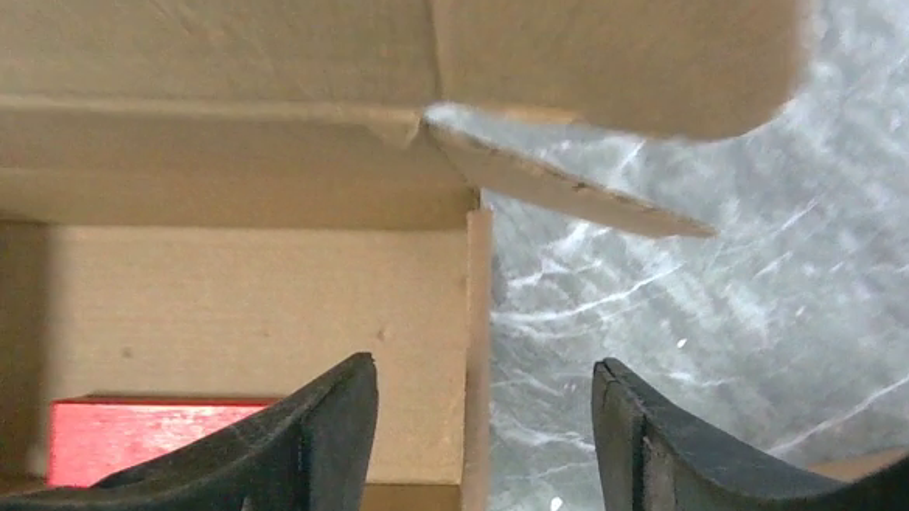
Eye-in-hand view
Input: Sliding the camera sideways to get the larger brown cardboard box at pixel (236, 205) out of the shot quickest, which way should it move, right or left?
A. left B. right
Output: B.
Input: Which way should the camera turn, right or left, for the larger brown cardboard box at pixel (236, 205) to still be visible after whatever is at the centre of the current view has left the frame?
A. left B. right
Output: A.
